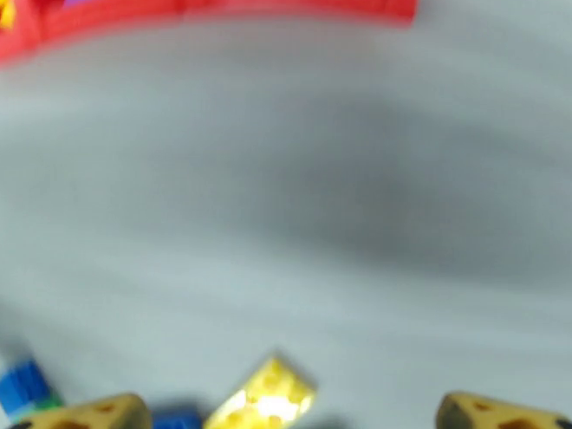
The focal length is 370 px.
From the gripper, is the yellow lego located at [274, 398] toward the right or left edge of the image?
left
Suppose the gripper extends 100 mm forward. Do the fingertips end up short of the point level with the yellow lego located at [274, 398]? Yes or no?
no
